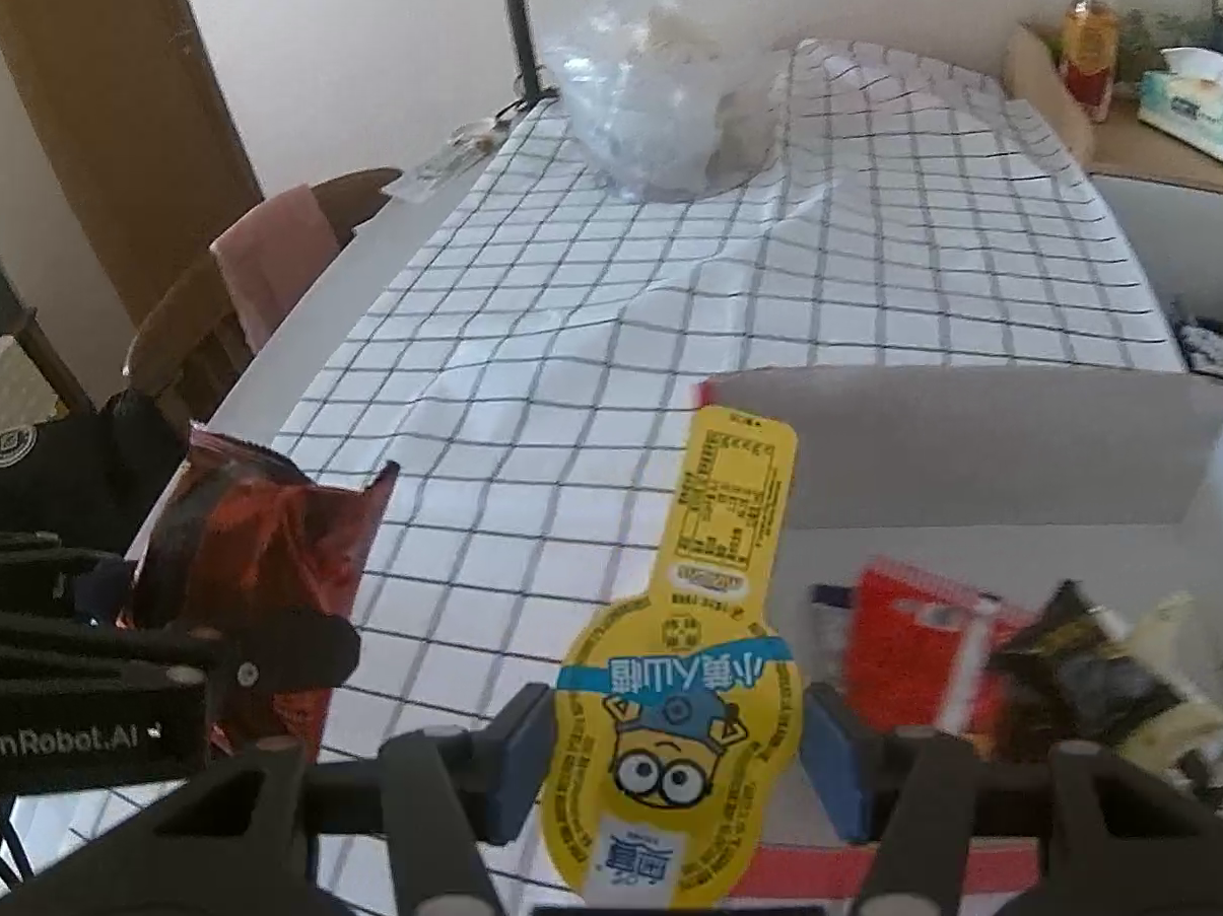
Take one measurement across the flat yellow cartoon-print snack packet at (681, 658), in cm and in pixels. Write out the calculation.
True size ~ 4.4 cm
Edges: (575, 644), (798, 675)
Apparent size = sqrt((798 - 575)**2 + (675 - 644)**2) = 225 px
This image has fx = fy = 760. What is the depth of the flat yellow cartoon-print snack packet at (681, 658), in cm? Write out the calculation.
Depth = focal length * true size / apparent size = 760 * 4.4 / 225 = 14.9 cm
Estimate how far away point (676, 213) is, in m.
0.682
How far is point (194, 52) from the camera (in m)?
1.826
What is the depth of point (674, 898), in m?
0.130
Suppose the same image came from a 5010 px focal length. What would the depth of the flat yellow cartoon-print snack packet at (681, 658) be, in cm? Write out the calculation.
Depth = focal length * true size / apparent size = 5010 * 4.4 / 225 = 98.0 cm
